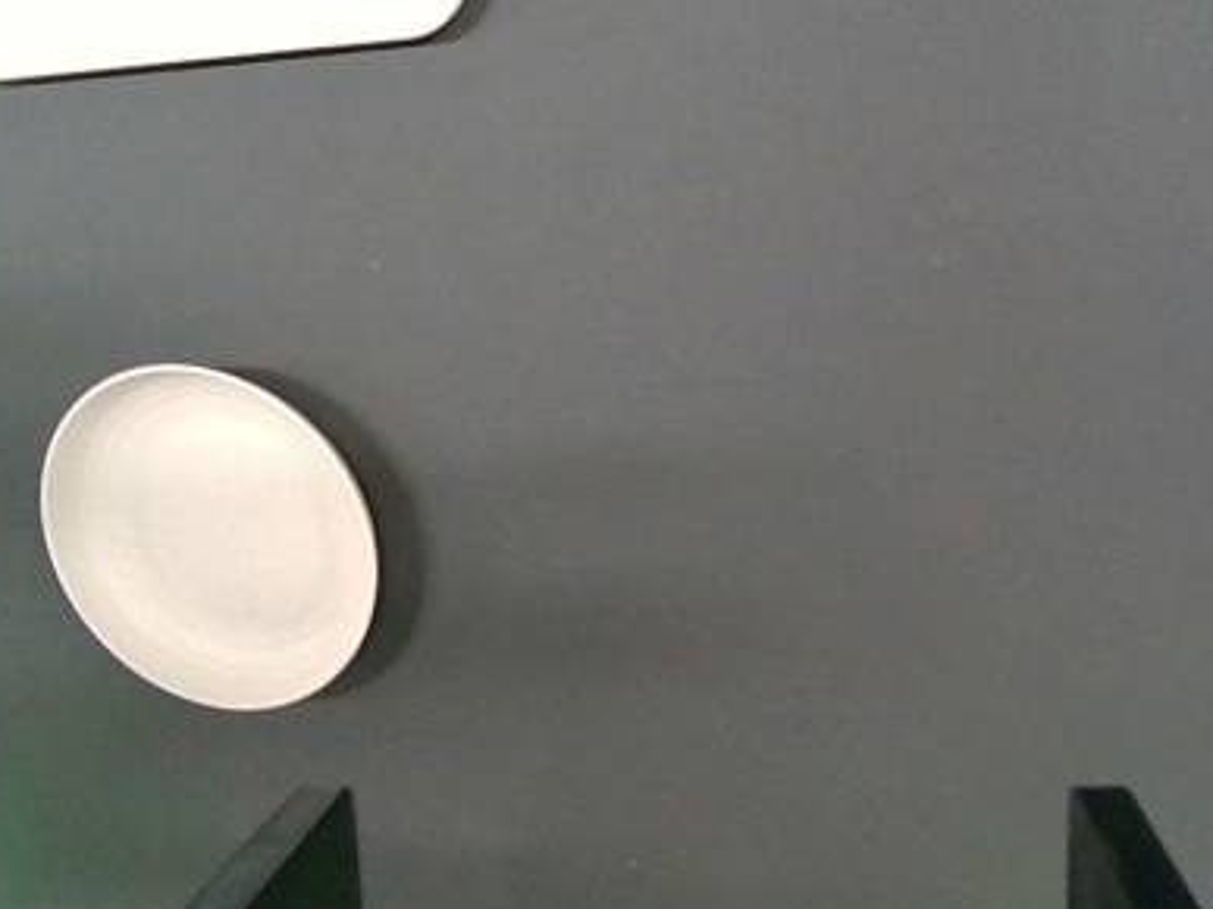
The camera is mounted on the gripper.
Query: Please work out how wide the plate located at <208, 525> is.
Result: 197 millimeters.
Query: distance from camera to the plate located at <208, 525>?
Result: 665 millimeters.
